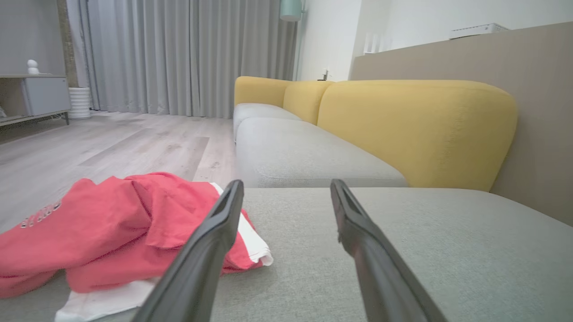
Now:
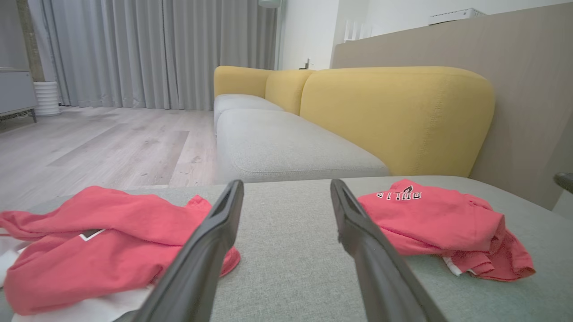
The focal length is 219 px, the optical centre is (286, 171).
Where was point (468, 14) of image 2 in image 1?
[489, 29]
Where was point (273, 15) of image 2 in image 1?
[293, 28]
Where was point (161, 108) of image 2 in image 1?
[184, 115]
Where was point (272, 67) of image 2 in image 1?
[291, 78]
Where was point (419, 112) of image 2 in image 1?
[439, 125]
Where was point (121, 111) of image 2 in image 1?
[146, 117]
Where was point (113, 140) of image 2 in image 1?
[138, 143]
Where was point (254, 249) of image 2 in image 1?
[279, 247]
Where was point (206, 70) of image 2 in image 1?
[227, 80]
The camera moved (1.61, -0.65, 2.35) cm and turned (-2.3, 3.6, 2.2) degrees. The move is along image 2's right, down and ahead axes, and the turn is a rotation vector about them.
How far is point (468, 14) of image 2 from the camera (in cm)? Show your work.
Match in image 1: (489, 29)
Lens distortion: too large to triangulate
Estimated depth ≈ 83.9 cm
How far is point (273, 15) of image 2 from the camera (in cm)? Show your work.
Match in image 1: (293, 28)
Lens distortion: small
Corrected for the turn = (293, 28) rotated by (2.3, -3.6, -2.2) degrees = (273, 15)
Shift in x = 273 − 273 = 0 px, too small to triangulate
Estimated depth ≈ 322.1 cm
